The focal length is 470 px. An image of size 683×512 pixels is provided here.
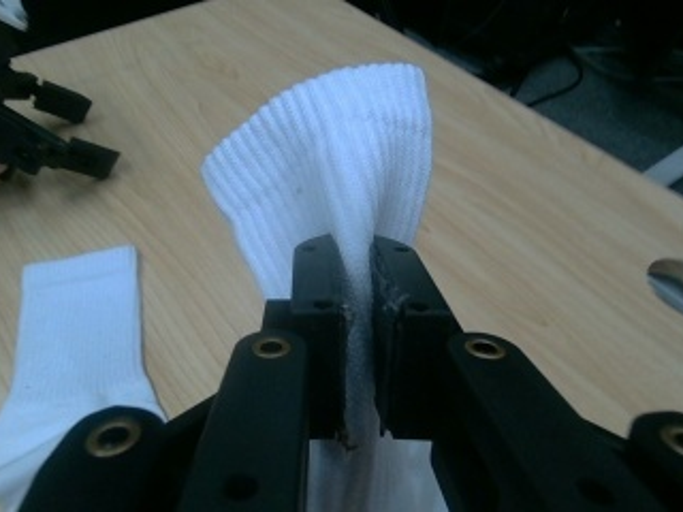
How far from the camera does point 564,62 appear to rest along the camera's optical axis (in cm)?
180.4

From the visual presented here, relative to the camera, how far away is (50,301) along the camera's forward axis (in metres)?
0.274

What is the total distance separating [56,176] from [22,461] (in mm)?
218

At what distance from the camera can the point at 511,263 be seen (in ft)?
1.098

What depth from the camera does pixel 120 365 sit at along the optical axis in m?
0.254

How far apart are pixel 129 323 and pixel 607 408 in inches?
11.15

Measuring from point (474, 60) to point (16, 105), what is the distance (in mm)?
1529

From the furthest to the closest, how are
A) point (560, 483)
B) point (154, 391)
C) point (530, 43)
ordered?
point (530, 43)
point (154, 391)
point (560, 483)

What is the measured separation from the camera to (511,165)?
1.309 ft

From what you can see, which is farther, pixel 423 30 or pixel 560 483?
pixel 423 30

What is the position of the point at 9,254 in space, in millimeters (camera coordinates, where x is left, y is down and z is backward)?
(225, -1, -295)

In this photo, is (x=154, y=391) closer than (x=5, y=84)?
Yes

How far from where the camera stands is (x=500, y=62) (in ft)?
5.341

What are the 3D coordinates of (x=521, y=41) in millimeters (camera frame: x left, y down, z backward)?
(-576, -691, -1535)

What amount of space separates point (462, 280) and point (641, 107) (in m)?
1.726

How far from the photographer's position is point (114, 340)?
263 millimetres

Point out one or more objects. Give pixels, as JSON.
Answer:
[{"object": "white ribbed cotton sock", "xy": [334, 182]}]

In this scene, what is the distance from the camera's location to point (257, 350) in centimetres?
7.0
